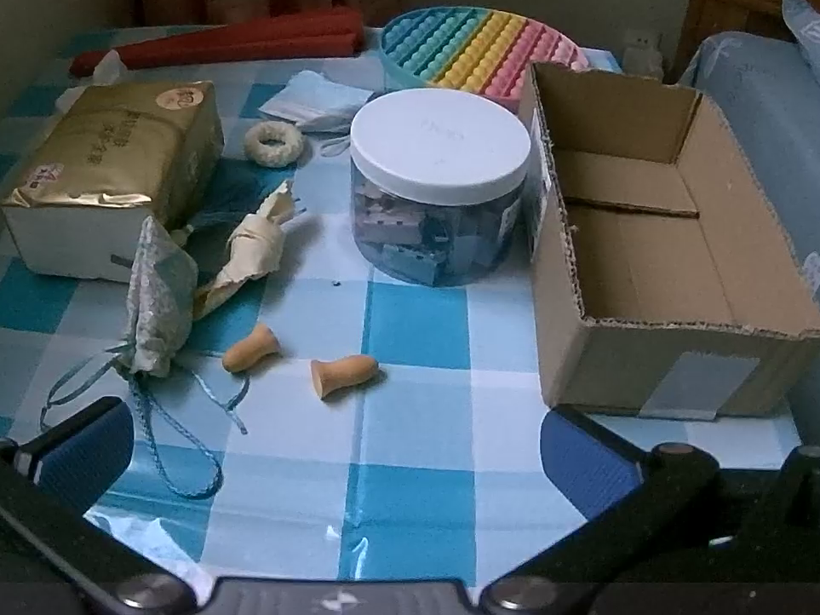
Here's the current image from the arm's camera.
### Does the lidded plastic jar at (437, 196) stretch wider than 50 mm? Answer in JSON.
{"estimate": true}

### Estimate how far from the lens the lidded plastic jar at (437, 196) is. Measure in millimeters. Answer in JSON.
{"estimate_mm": 300}

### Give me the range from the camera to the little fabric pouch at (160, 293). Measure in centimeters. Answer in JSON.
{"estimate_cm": 28.9}

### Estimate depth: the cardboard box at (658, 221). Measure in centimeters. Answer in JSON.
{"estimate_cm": 37.3}

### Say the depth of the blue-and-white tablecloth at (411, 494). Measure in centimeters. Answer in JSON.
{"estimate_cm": 25.1}

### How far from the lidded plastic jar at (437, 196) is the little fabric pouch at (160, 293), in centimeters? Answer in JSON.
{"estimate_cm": 13.9}

